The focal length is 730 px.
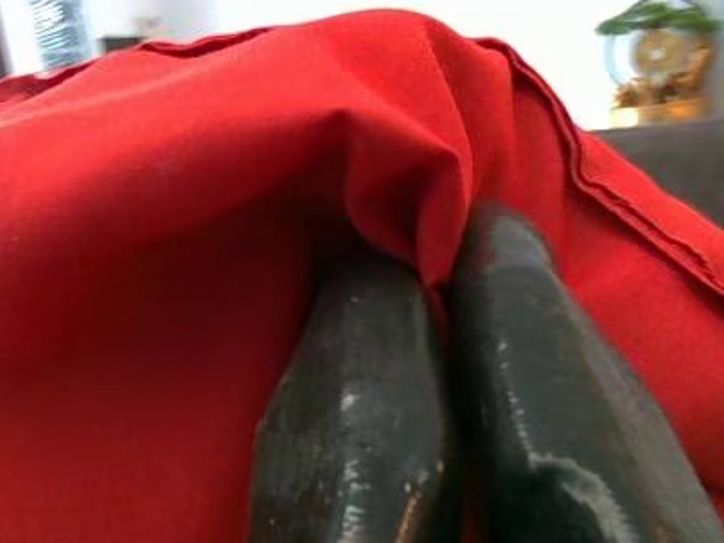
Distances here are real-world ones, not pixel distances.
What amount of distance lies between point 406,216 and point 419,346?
0.052 feet

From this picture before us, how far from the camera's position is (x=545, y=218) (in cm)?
10.9

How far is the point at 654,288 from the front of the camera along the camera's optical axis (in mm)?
108

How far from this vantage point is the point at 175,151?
69 mm

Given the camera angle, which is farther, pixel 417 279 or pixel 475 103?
pixel 475 103

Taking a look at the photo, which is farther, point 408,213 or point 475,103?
point 475,103

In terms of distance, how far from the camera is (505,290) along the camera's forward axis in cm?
6.7

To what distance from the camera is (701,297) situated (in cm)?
10.8

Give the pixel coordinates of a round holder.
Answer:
(663,51)

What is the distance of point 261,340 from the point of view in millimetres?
81

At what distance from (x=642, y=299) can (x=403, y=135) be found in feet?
0.178

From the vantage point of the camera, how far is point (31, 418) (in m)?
0.078

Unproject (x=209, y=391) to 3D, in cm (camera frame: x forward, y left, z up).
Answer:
(8.2, 1.7, -1.3)

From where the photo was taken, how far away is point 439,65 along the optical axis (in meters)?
0.090

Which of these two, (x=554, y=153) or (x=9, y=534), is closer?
(x=9, y=534)

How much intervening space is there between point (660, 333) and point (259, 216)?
0.061 metres

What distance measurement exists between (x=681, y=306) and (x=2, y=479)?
0.091m

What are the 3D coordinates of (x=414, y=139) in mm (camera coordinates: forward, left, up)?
(71, -5, 13)
